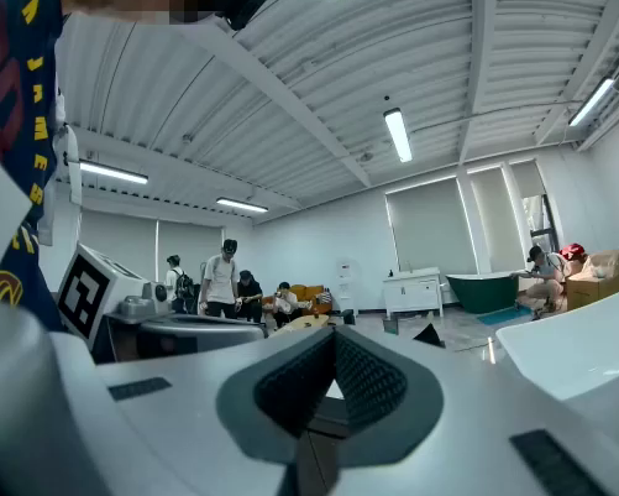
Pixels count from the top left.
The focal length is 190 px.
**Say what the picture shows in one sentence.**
A wide-angle view past a gripper's dark, textured fingers shows a white room where several people stand, sit or crouch, with a green bathtub and a white cabinet near the far wall and a black-and-white square marker on the left.

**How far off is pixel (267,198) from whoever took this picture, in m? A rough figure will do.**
4.2

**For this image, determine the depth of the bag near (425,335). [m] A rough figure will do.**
0.6

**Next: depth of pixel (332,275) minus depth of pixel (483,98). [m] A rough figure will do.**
3.1

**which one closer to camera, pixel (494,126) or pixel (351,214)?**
pixel (494,126)

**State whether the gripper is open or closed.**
The gripper's dark fingertips look closed or nearly so, meeting at the front with a gap between them further back.

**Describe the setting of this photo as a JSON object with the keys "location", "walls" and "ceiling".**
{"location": "large indoor room", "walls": "white, with covered windows", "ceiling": "white corrugated panels with beams and tube lights"}

